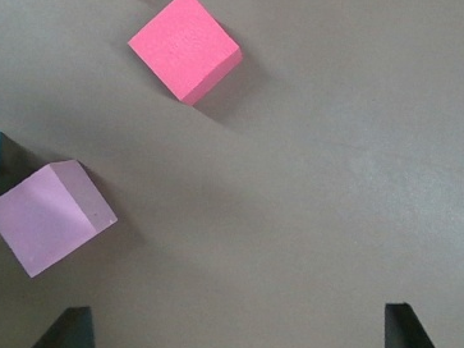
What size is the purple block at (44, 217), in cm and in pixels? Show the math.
True size ≈ 7.4 cm
Endpoints: (8, 242), (92, 185)
Size in the image = √((92 − 8)² + (242 − 185)²) = 102 px
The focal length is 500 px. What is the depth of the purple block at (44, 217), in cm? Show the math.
Distance = focal length × true size ÷ size in the image = 500 × 7.4 ÷ 102 = 36.3 cm
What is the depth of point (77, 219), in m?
0.363
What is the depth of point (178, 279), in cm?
42.3
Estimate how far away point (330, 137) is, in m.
0.429
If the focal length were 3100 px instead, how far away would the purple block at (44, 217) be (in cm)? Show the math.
Distance = focal length × true size ÷ size in the image = 3100 × 7.4 ÷ 102 = 224.9 cm
